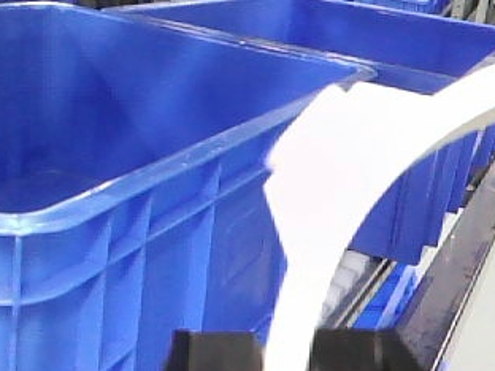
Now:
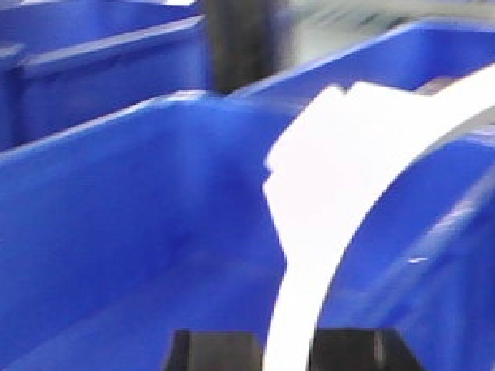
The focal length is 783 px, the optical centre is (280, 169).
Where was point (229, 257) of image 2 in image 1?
[85, 173]
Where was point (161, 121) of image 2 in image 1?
[31, 22]
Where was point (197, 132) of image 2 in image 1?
[65, 41]
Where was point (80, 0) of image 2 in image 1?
out of view
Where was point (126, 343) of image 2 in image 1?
out of view
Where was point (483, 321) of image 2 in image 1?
hidden
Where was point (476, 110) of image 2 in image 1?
on the gripper
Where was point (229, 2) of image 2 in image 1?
out of view
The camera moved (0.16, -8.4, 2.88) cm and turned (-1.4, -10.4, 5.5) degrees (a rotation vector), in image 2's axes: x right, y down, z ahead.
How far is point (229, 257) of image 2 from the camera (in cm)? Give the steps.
Same point in image 1: (85, 173)
Lens distortion: small
With the camera's turn undone = (85, 173) rotated by (1.4, 10.4, -5.5) degrees = (231, 165)
Parallax in y = 165 − 257 = -92 px
Pixels from centre = 165 − 169 = -4 px
Depth = (focal length × move down − pixels from centre × move ahead) / parallax = (783 × (-8.4) − (-4) × 2.88) / (-92) = (-6577.2 − (-11.52)) / (-92) = -6565.68 / (-92) = 71.4 cm
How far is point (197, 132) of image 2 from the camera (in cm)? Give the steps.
Same point in image 1: (65, 41)
Lens distortion: small
With the camera's turn undone = (65, 41) rotated by (1.4, 10.4, -5.5) degrees = (200, 40)
Parallax in y = 40 − 132 = -92 px
Pixels from centre = 40 − 169 = -129 px
Depth = (focal length × move down − pixels from centre × move ahead) / parallax = (783 × (-8.4) − (-129) × 2.88) / (-92) = (-6577.2 − (-371.52)) / (-92) = -6205.68 / (-92) = 67.5 cm
